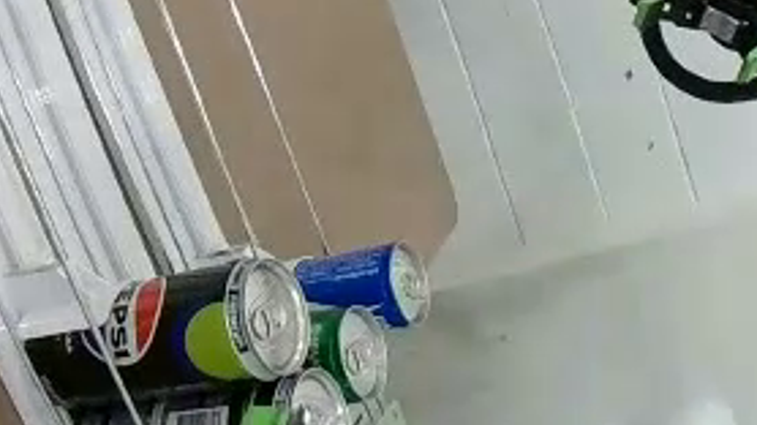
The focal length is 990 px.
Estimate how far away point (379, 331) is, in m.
0.528
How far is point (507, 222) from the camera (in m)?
2.087
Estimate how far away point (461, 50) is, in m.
2.029
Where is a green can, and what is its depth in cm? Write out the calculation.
Position in the image: (352, 355)
Edges: (349, 309), (349, 399)
Size in the image = 399 - 309 = 90 px
Actual size: about 4.7 cm
Distance = focal length * actual size / size in the image = 990 * 4.7 / 90 = 51.7 cm
